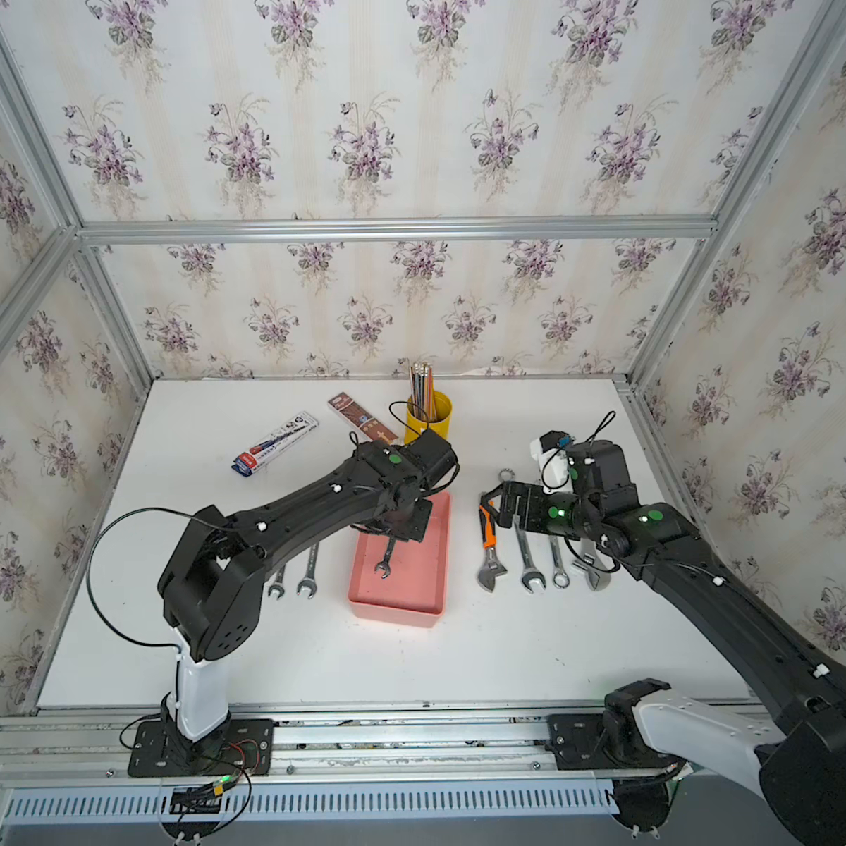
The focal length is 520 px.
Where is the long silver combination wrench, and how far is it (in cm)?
(533, 573), 91.9 cm
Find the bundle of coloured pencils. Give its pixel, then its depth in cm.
(424, 380), 101.5 cm
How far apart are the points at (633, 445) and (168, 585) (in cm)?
98.8
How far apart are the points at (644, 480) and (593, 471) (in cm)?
55.2
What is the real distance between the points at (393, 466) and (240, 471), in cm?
53.5
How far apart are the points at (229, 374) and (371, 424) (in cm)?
39.2
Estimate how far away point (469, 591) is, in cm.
90.4
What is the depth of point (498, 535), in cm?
96.8
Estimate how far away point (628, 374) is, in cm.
126.9
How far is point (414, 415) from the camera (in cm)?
104.4
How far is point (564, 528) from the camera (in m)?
0.68
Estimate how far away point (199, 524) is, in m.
0.49
